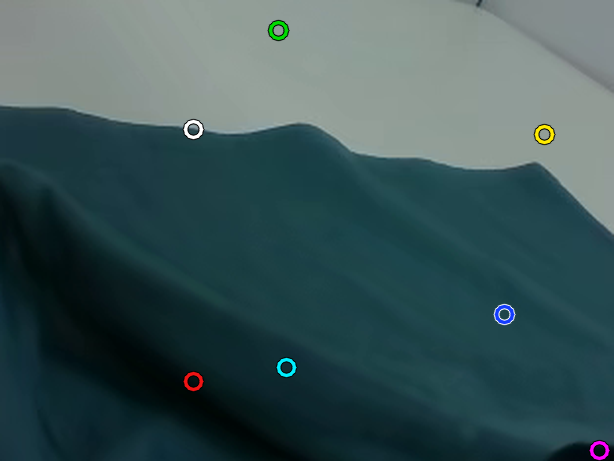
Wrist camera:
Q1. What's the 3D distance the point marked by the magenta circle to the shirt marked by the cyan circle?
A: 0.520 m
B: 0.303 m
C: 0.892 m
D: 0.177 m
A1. D

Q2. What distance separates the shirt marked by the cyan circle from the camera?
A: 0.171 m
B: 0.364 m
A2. B

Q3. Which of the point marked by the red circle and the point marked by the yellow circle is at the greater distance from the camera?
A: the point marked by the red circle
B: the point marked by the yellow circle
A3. B

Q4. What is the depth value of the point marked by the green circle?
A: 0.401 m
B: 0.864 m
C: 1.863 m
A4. B

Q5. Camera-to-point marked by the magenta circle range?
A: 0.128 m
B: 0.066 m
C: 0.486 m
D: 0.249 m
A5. C

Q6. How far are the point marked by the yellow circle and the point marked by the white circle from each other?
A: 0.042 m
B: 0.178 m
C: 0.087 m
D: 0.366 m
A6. D

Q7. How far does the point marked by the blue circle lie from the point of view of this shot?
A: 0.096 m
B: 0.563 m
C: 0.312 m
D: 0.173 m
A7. B

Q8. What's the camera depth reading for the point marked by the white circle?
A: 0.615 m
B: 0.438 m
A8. A

